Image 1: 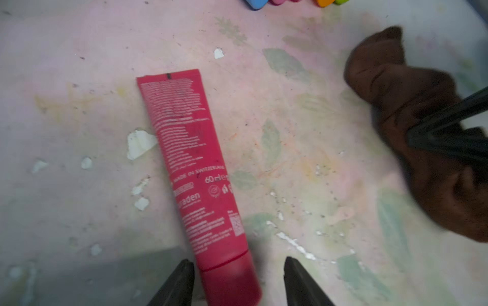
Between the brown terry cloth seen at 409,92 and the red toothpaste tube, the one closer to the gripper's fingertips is the red toothpaste tube.
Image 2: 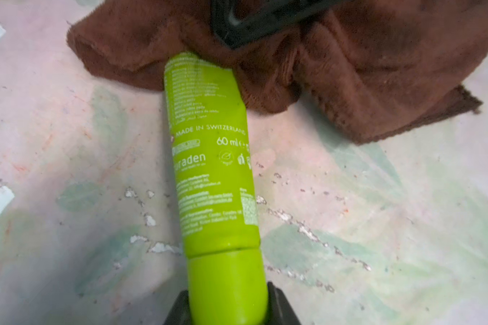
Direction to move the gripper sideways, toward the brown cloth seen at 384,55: right.
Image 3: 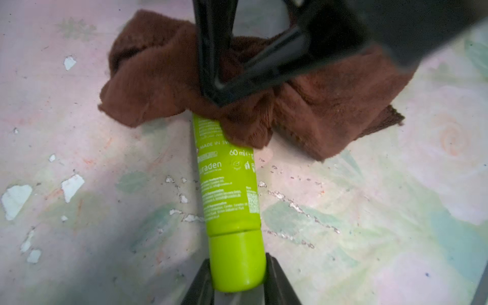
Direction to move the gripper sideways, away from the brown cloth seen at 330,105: left.
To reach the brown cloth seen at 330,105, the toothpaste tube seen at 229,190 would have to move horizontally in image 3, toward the right.
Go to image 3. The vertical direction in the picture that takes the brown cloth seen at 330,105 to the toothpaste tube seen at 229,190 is down.
